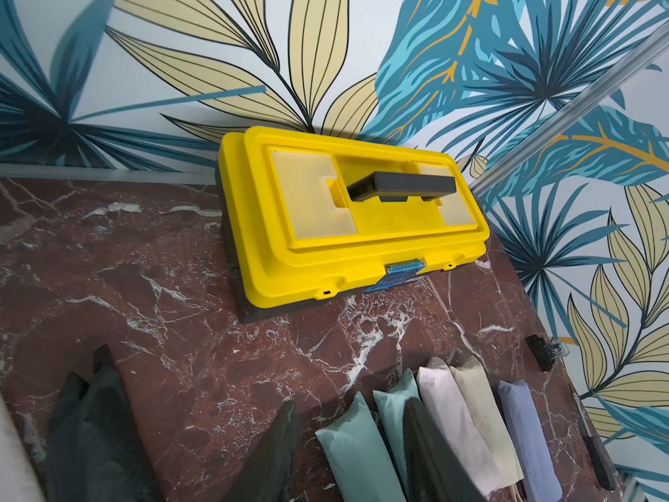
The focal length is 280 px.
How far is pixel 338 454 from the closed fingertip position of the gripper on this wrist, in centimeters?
29.0

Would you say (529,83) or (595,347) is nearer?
(529,83)

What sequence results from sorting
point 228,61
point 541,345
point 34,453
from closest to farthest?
point 34,453, point 228,61, point 541,345

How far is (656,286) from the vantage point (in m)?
0.536

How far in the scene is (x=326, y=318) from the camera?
43.0cm

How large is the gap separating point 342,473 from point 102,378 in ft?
0.858

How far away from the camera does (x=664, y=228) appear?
521 millimetres

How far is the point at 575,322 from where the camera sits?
0.662 m

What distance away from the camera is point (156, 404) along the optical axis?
1.000 ft

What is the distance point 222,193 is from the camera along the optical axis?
0.303m

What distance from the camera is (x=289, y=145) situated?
0.977ft

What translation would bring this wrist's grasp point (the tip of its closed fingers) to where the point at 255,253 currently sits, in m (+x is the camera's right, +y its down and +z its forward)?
(-0.074, -0.048, 0.155)

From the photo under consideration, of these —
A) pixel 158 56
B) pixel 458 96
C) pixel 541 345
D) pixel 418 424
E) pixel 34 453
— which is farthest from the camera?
pixel 541 345

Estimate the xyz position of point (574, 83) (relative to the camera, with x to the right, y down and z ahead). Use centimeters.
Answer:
(51.7, -33.6, 56.9)

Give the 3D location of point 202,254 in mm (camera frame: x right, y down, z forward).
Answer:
(-176, 4, 391)

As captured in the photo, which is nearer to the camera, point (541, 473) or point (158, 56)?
point (158, 56)

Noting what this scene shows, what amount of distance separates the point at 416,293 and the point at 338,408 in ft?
0.814

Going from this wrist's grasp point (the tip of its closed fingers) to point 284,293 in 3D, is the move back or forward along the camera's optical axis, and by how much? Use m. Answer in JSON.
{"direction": "forward", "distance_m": 0.154}

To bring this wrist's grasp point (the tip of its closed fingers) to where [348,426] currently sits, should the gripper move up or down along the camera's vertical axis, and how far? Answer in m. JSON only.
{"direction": "down", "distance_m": 0.149}

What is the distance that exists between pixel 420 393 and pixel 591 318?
527 millimetres

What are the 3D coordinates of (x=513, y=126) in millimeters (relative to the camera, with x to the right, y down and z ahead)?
(426, -277, 638)

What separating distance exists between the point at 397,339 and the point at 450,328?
0.135 m

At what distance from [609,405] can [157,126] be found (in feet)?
3.373

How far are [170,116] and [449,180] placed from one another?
1.163ft

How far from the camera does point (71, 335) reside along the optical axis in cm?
30.1

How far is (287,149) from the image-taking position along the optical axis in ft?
0.957

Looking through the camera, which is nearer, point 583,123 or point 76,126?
point 76,126
